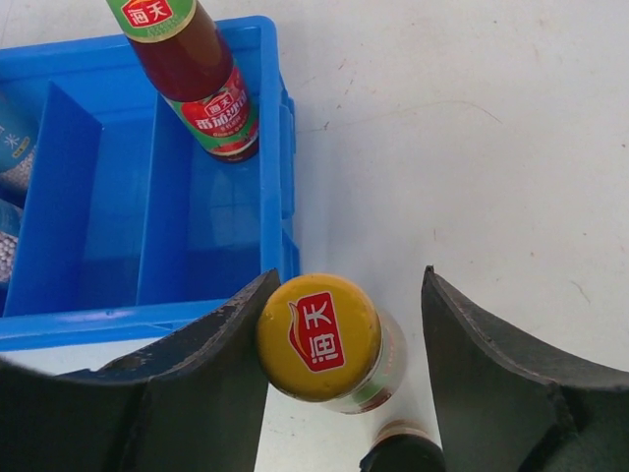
<question>In this picture, the blue tray seen at (158, 225) is left of the gripper or right?</question>
<answer>Left</answer>
<question>Along the gripper's forward direction, how far do the fingertips have left to the blue tray seen at (158, 225)? (Unit: cm) Don't use digits.</question>
<answer>Ten centimetres</answer>
<question>How far forward, along the gripper's axis, is the red-green-labelled bottle seen at (169, 29) from the tips of the jaws? (Unit: cm) Don't use digits.</question>
<answer>Fourteen centimetres</answer>
<question>How far do I shift left or right to line up with the red-green-labelled bottle seen at (169, 29)? (Unit: cm) Don't use digits.</question>
<answer>Left by nine centimetres</answer>
